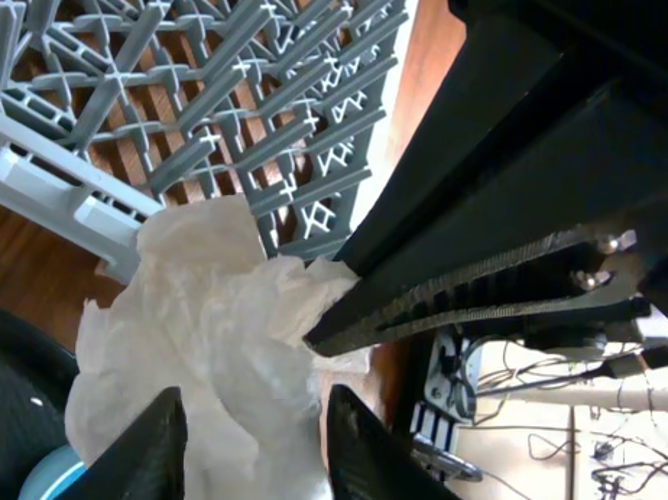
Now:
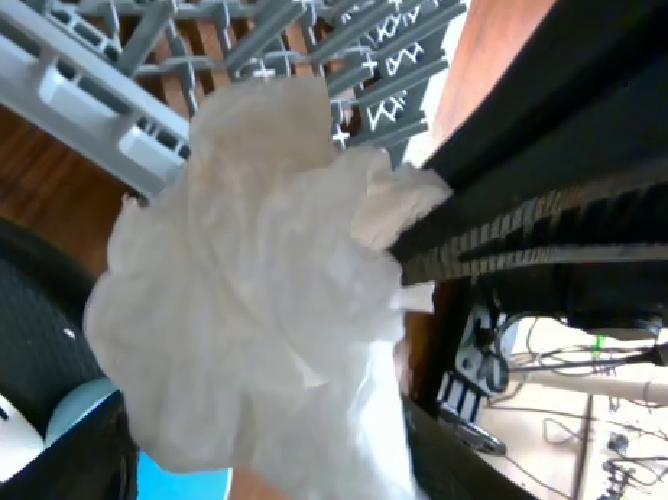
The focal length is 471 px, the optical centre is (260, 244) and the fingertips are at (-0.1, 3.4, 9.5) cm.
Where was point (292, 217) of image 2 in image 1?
[225, 318]
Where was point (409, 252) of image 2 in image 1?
[329, 331]
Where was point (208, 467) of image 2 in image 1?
out of view
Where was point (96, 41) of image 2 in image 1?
[50, 114]
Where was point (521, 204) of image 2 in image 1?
[409, 290]
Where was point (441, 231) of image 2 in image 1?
[351, 315]
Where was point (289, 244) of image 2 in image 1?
[225, 341]
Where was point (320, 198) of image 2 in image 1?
[243, 303]
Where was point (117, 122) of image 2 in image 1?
[73, 193]
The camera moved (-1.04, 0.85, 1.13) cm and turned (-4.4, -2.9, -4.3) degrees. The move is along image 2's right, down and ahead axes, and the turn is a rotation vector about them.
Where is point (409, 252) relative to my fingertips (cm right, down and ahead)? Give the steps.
Same point in image 1: (329, 331)
Lens distortion: small
Without the rotation = (329, 331) rotated by (4.4, 2.9, 4.3) degrees = (347, 300)
Parallax in x = 347 − 409 = -62 px
Pixels from centre = 347 − 260 = 87 px
Depth = (focal length × move right − pixels from centre × move ahead) / parallax = (471 × (-1.04) − 87 × 1.13) / (-62) = (-489.84 − 98.31) / (-62) = -588.15 / (-62) = 9.5 cm
Right of the camera = (x − centre x) × depth / focal length = (409 − 260) × 9.5 / 471 = 3.0 cm
Down from the camera = (y − centre y) × depth / focal length = (252 − 244) × 9.5 / 471 = 0.2 cm
Offset = (right, down, depth) − fingertips = (3.0, 0.2, 9.5) − (-0.1, 3.4, 9.5) = (3.1, -3.2, 0.0) cm
Would closing now pinch that exact spot? no
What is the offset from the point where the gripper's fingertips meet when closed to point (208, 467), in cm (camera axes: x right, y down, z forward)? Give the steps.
Same point in image 1: out of view, so can't triangulate
Depth by eye ≈ 7.5 cm
Right of the camera = (x − centre x) × depth / focal length = (208 − 260) × 7.5 / 471 = -0.8 cm
Down from the camera = (y − centre y) × depth / focal length = (467 − 244) × 7.5 / 471 = 3.6 cm
Offset = (right, down, depth) − fingertips = (-0.8, 3.6, 7.5) − (-0.1, 3.4, 9.5) = (-0.7, 0.2, -2.0) cm
Would closing now pinch that exact spot? yes
